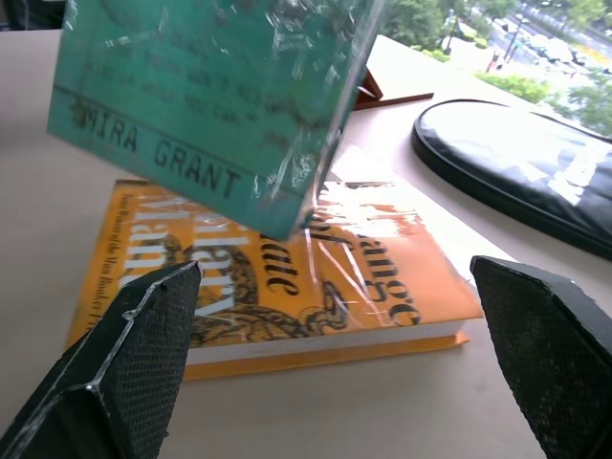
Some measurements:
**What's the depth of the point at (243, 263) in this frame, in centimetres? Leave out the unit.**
21

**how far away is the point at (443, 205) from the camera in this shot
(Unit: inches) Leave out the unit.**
13

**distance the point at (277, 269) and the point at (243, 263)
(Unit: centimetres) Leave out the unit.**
2

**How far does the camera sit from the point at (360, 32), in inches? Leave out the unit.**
6

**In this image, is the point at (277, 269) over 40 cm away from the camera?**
No

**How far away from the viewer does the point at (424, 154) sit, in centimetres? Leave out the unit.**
36

